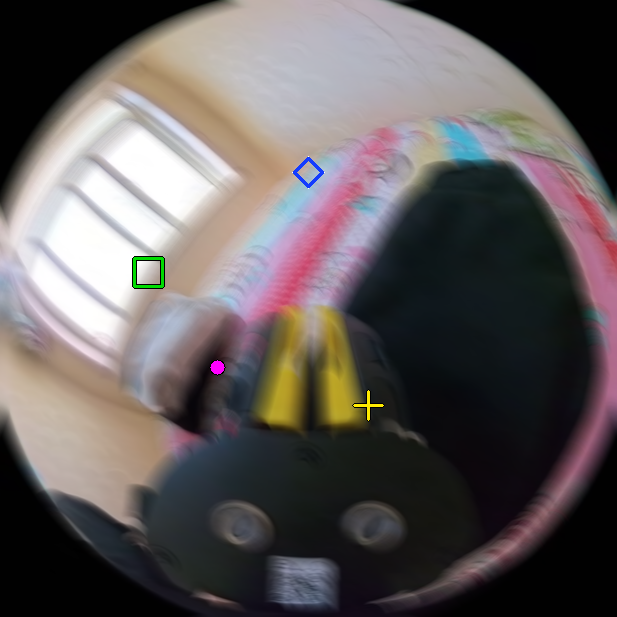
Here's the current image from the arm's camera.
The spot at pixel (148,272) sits 41 inches from the camera.
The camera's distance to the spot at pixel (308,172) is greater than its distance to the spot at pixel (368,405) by 34 inches.
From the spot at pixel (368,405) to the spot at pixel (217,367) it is 18 inches.
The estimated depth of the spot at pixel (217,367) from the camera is 16 inches.
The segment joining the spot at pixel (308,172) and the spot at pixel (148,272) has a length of 53 inches.
